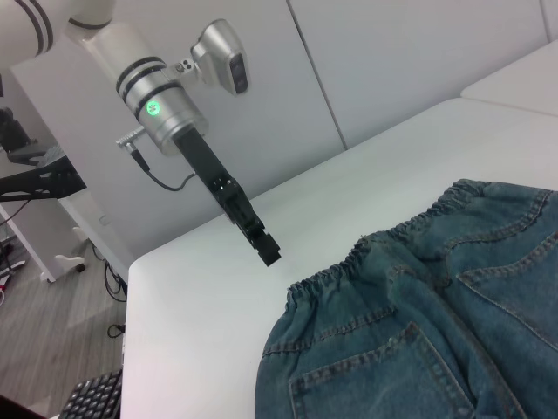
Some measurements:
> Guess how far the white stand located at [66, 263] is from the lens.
3475 millimeters
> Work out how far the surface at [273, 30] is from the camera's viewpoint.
789 millimeters
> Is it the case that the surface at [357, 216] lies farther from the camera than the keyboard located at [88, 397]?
nope
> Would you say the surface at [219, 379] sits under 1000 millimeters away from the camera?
yep
